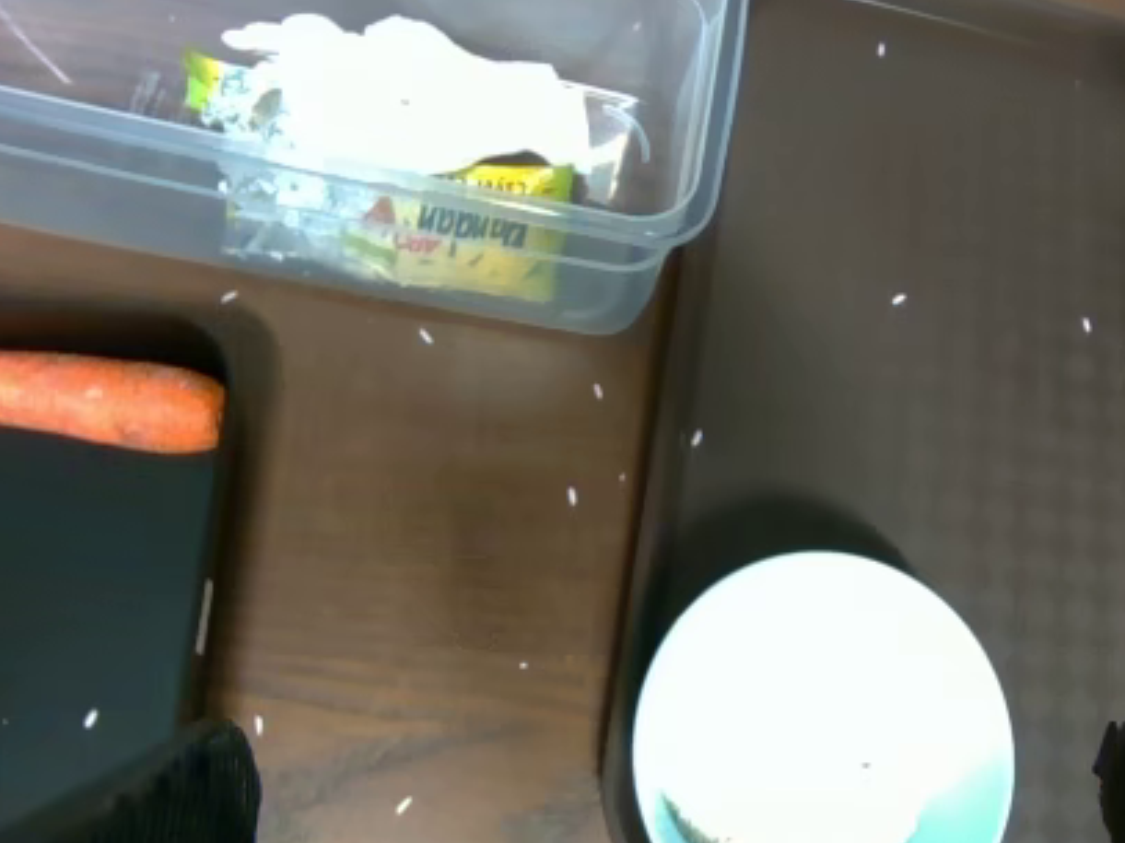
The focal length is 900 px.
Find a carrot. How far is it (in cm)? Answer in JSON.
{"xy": [6, 399], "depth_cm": 28.4}
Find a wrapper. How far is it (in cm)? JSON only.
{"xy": [451, 225], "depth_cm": 27.5}
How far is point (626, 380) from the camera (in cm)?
34.5
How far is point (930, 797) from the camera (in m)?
0.295
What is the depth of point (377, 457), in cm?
32.1
